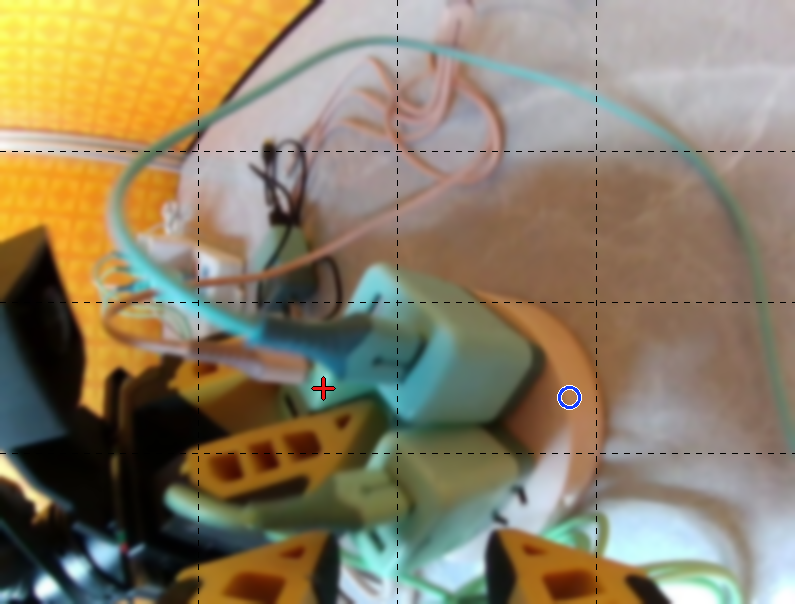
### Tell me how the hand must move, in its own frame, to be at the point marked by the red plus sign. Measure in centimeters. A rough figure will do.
Left by 3 centimeters, up by 1 centimeter, forward by 4 centimeters.

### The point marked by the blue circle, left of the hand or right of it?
Right.

